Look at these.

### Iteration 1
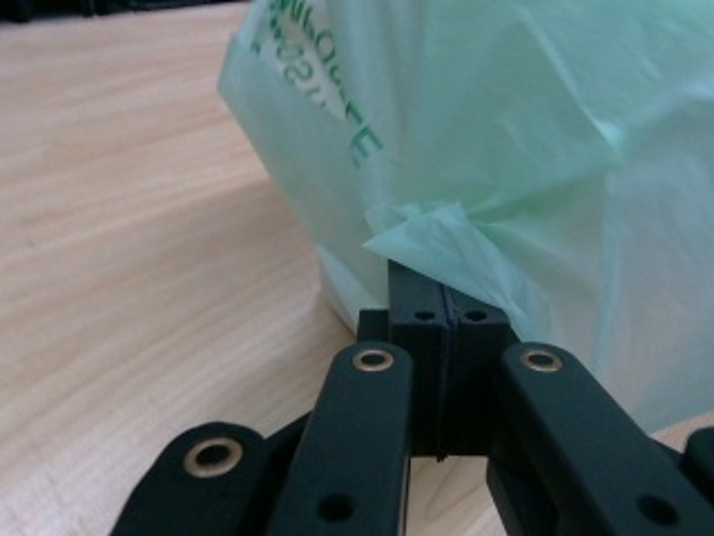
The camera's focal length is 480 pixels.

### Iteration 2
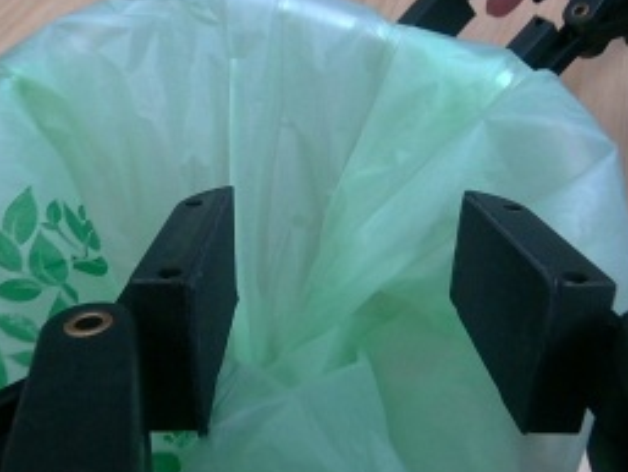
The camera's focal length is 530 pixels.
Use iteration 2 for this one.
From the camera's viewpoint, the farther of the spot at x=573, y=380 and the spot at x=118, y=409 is the spot at x=573, y=380.
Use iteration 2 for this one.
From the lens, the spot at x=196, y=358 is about 7.5 cm away.
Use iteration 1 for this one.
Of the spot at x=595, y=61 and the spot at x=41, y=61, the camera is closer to the spot at x=595, y=61.
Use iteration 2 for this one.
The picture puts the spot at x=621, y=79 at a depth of 35.6 cm.
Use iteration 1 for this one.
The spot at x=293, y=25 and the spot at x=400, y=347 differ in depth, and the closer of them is the spot at x=400, y=347.
